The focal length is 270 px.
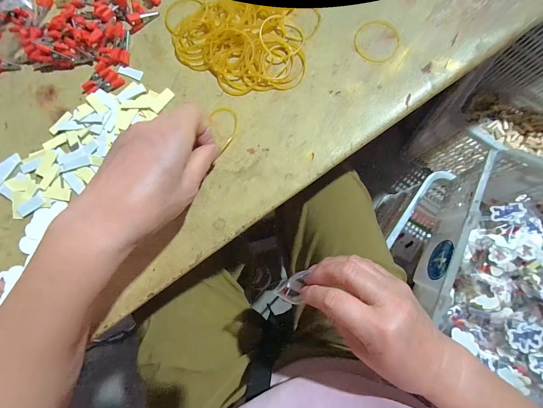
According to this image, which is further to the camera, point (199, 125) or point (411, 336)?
point (199, 125)

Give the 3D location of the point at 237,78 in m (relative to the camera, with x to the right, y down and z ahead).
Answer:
(-0.036, -0.135, 0.287)

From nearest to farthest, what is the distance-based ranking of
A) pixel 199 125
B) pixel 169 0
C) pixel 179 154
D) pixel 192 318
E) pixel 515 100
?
pixel 179 154 → pixel 199 125 → pixel 169 0 → pixel 192 318 → pixel 515 100

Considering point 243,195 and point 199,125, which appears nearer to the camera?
point 199,125

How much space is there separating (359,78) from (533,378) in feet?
2.342

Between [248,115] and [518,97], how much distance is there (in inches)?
40.53

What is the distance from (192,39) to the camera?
0.969ft

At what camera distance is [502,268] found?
55.9 cm

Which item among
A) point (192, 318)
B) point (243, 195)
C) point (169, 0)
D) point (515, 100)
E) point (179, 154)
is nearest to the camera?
point (179, 154)

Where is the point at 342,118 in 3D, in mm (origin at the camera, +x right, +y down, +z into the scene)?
(74, -89, 279)

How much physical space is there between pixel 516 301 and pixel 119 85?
2.659 feet

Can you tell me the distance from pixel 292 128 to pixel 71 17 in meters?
0.278

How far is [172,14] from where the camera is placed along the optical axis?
0.989ft

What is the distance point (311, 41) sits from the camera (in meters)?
0.289

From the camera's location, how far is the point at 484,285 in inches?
22.44

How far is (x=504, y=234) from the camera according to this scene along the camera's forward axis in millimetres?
568

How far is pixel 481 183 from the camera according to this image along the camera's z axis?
1.625ft

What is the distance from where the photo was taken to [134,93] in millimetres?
289

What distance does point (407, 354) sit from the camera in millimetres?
201

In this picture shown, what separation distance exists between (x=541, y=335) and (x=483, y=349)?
0.350 ft

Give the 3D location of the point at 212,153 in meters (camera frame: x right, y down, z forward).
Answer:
(-0.054, -0.047, 0.247)

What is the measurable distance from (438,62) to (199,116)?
0.810ft

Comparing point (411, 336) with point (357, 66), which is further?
point (357, 66)
